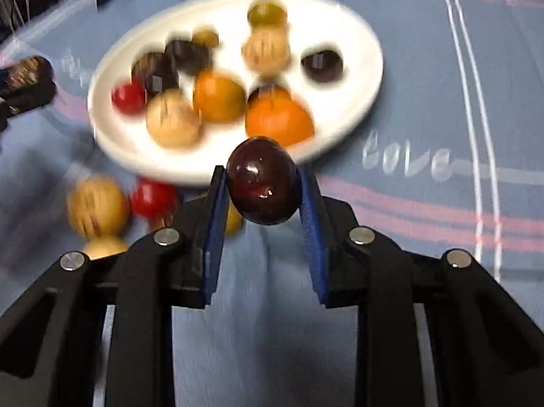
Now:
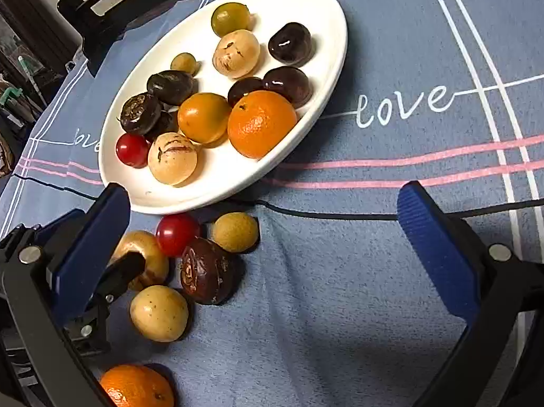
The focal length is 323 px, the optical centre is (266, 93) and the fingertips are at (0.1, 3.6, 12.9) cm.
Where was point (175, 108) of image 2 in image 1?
[185, 76]
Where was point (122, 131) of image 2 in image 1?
[126, 76]
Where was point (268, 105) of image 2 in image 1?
[290, 110]
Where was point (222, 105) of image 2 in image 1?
[238, 91]
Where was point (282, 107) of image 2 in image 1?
[301, 116]
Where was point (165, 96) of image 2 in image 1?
[179, 61]
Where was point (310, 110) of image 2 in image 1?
[327, 129]
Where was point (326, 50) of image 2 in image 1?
[356, 82]
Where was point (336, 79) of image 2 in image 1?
[362, 113]
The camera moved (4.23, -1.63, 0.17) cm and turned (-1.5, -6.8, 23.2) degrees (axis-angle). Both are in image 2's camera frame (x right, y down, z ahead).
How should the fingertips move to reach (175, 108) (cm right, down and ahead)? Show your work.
Match in image 1: (185, 76)
Lens distortion: small
Corrected for the turn = (185, 76) rotated by (1.5, 6.8, -23.2) degrees = (222, 93)
Parallax in x = 222 - 175 = 47 px
Pixels from centre = 222 - 266 = -44 px
Depth = (focal length * move right - pixels from centre * move ahead) / parallax = (323 * 4.23 - (-44) * 0.17) / 47 = (1366.29 - (-7.48)) / 47 = 1373.77 / 47 = 29.2 cm
Right of the camera ~ -8.4 cm
Down from the camera ~ 1.5 cm
From the fingertips = (right, down, depth) - fingertips = (-8.4, 1.5, 29.2) - (0.1, 3.6, 12.9) = (-8.5, -2.1, 16.3) cm
Between the fingers? no
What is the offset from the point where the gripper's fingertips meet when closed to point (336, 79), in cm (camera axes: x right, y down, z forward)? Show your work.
Match in image 1: (362, 113)
Lens distortion: small
Corrected for the turn = (362, 113) rotated by (1.5, 6.8, -23.2) degrees = (403, 56)
Parallax in x = 403 - 336 = 67 px
Pixels from centre = 403 - 266 = 137 px
Depth = (focal length * move right - pixels from centre * move ahead) / parallax = (323 * 4.23 - 137 * 0.17) / 67 = (1366.29 - 23.29) / 67 = 1343 / 67 = 20.0 cm
Right of the camera = (x - centre x) * depth / focal length = (336 - 266) * 20.0 / 323 = 4.3 cm
Down from the camera = (y - centre y) * depth / focal length = (79 - 93) * 20.0 / 323 = -0.9 cm
From the fingertips = (right, down, depth) - fingertips = (4.3, -0.9, 20.0) - (0.1, 3.6, 12.9) = (4.2, -4.5, 7.1) cm
Between the fingers? no
